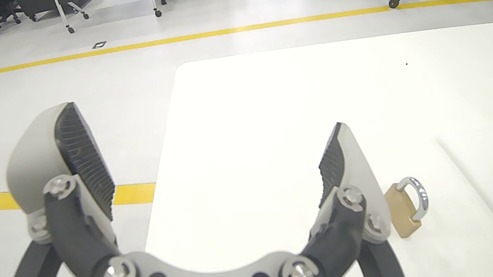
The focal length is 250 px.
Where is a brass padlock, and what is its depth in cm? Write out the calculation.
Position in the image: (406, 218)
Endpoints: (401, 180), (415, 230)
Size in the image = sqrt((415 - 401)^2 + (230 - 180)^2) = 52 px
Real size ≈ 4.9 cm
Depth = focal length * real size / size in the image = 250 * 4.9 / 52 = 23.6 cm
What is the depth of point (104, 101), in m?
1.746
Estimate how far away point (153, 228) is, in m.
0.300
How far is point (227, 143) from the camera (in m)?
0.365
